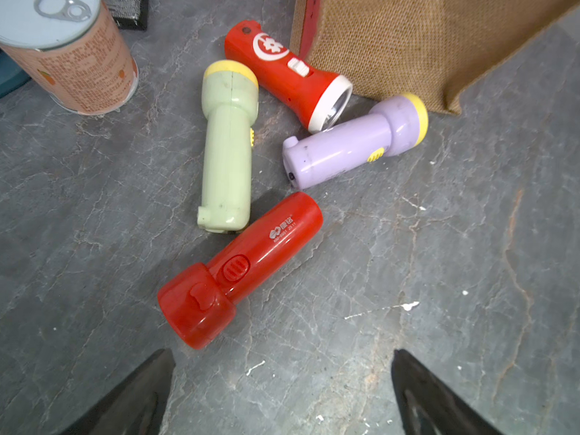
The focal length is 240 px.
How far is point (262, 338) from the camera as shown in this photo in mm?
184

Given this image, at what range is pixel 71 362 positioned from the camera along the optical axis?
160mm

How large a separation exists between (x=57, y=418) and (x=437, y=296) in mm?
293

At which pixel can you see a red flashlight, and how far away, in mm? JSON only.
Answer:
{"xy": [241, 268], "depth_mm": 157}

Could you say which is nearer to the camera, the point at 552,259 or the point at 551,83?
the point at 552,259

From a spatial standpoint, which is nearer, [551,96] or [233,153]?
[233,153]

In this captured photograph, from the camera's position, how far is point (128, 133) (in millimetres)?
205

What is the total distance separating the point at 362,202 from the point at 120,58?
229 mm

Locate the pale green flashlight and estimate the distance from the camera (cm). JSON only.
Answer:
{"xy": [226, 150], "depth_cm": 17.9}

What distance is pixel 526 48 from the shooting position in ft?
1.02

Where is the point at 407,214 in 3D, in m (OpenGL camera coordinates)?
(0.108, 0.002, -0.230)

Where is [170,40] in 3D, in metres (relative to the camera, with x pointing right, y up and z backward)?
(-0.116, 0.160, -0.233)

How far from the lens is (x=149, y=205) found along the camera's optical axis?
0.19 metres

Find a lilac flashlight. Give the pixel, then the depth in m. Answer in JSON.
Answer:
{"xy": [351, 145], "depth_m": 0.197}

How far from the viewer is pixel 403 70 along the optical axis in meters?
0.23

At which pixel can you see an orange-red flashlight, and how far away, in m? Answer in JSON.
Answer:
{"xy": [283, 71], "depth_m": 0.204}

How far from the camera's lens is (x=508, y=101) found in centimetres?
28.6

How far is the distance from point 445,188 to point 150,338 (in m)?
0.28

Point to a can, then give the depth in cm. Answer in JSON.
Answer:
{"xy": [69, 57], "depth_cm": 15.8}

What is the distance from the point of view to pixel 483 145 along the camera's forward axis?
10.41 inches

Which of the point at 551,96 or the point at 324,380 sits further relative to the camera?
the point at 551,96

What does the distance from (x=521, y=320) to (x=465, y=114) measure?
0.20 meters

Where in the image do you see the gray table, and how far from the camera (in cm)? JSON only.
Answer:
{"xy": [50, 226], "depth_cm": 17.8}
